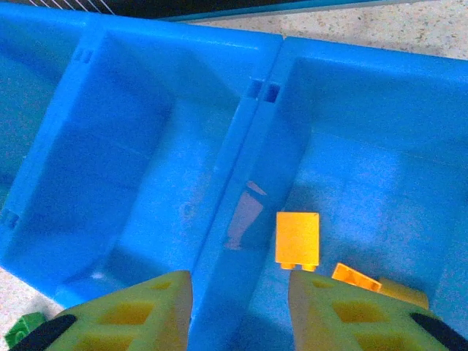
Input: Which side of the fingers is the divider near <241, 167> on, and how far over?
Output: Seen from the wrist camera, the divider near <241, 167> is offset from the fingertips by 2 mm right.
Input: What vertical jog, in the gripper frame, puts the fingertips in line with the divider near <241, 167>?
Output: From the hand camera's perspective, the divider near <241, 167> is offset from the gripper centerline by 8 mm up.
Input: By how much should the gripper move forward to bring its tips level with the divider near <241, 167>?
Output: The remaining forward travel before the fingers are even with the divider near <241, 167> is 75 mm.
